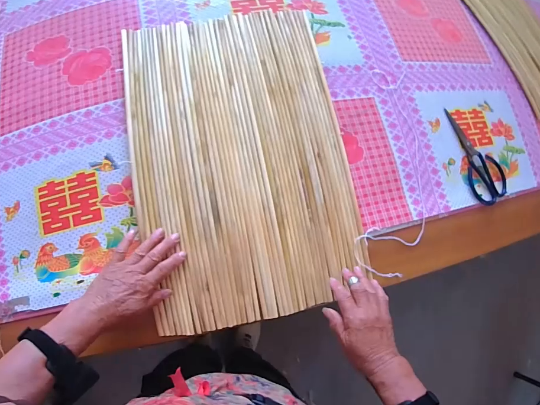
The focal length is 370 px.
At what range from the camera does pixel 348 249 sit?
55.6 centimetres

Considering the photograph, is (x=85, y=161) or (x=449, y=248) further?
(x=449, y=248)

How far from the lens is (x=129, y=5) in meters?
0.587

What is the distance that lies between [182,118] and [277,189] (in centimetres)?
18.5

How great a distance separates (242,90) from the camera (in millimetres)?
573

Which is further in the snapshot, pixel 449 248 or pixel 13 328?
pixel 449 248

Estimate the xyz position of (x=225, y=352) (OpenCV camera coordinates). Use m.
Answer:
(-0.143, 0.491, 1.123)

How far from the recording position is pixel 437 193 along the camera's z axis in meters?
0.619

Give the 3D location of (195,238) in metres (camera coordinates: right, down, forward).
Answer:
(-0.107, 0.051, 0.517)

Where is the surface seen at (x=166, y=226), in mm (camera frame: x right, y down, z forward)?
(-151, 33, 513)

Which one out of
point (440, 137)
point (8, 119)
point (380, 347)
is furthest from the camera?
point (440, 137)

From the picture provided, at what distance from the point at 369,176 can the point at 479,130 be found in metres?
0.309

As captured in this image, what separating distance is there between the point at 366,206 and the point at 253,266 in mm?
213

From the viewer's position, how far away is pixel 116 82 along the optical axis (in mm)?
555

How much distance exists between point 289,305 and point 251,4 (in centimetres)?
54.5

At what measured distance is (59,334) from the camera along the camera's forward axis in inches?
13.38

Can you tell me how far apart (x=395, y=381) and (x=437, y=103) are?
0.527 meters

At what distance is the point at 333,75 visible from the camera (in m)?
0.625

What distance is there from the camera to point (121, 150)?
1.755 ft

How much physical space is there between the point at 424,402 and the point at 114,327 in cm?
40.3

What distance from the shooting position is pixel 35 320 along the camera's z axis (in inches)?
18.40

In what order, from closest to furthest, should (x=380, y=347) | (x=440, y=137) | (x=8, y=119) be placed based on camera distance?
(x=380, y=347) < (x=8, y=119) < (x=440, y=137)

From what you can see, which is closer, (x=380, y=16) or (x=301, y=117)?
(x=301, y=117)
